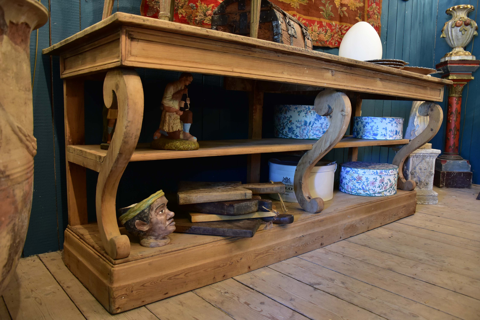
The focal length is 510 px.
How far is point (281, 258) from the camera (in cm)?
231.6
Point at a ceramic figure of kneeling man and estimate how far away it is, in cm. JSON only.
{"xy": [174, 111], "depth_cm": 211.6}
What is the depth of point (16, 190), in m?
1.396
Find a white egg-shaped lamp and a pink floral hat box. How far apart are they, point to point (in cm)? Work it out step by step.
White egg-shaped lamp: pixel (361, 42), depth ≈ 300.1 cm
Pink floral hat box: pixel (368, 178), depth ≈ 289.2 cm
Offset in the image plane ≈ 79.8 cm
Depth offset = 300.1 - 289.2 = 10.9 cm
Straight-line distance = √(offset in the image plane² + depth offset²) = √(79.8² + 10.9²) = 80.5 cm
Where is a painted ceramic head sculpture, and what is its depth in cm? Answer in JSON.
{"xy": [150, 220], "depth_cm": 195.2}
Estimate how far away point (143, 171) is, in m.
2.504
